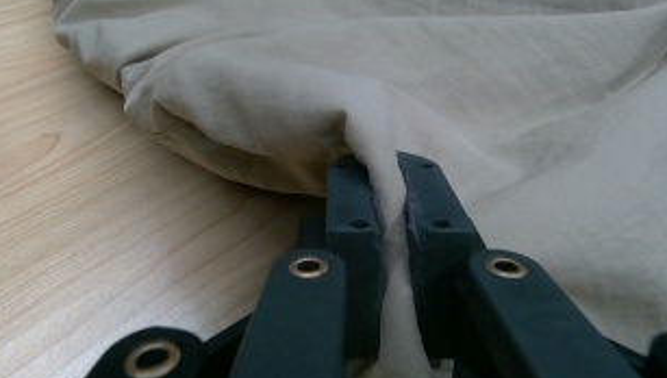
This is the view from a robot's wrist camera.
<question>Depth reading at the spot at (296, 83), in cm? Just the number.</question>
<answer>10.9</answer>
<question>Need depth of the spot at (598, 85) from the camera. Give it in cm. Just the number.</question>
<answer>16.3</answer>
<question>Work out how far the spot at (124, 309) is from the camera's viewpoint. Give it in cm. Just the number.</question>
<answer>19.2</answer>
